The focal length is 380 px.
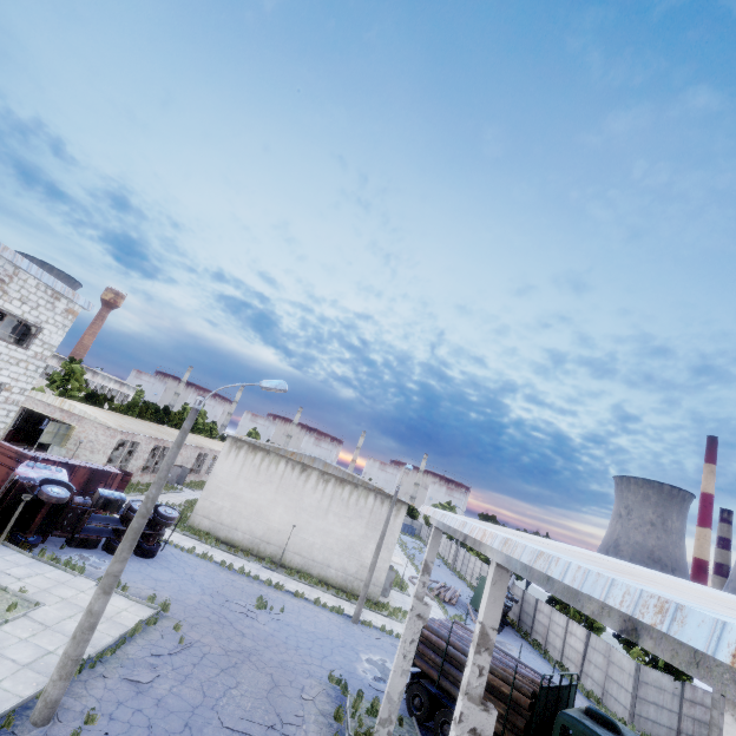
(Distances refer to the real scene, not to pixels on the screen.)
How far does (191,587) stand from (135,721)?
1023 centimetres

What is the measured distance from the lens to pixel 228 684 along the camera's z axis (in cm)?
1363

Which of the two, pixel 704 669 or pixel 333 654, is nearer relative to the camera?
pixel 704 669

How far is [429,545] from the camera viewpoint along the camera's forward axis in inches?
604

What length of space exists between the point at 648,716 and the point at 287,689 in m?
25.0

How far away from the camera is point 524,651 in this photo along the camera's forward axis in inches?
1265

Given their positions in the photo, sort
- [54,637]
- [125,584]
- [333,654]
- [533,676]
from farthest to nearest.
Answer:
[333,654] > [125,584] > [533,676] > [54,637]

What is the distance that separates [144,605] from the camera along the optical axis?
16.7 meters

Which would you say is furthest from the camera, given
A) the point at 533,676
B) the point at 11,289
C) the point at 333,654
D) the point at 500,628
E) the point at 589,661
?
the point at 500,628

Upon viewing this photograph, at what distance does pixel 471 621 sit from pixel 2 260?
42083mm

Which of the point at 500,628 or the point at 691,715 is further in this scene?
the point at 500,628

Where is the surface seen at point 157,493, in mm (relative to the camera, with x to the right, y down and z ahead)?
(-6227, 3751, 11091)

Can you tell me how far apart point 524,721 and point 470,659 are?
8.14 metres

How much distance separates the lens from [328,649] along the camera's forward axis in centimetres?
1923

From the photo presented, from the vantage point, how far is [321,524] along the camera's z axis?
30.7 metres

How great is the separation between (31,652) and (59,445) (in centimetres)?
2636

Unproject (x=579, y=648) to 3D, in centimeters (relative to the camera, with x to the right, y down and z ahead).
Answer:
(1702, 2267, 3043)

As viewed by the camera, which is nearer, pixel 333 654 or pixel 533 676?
pixel 533 676

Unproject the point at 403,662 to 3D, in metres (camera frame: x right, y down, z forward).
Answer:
(1.34, 11.11, 14.16)

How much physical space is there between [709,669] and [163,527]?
2553 cm

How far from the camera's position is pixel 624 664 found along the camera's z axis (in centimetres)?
2586

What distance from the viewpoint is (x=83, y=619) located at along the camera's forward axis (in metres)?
10.0

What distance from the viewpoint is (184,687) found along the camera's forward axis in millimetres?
12675
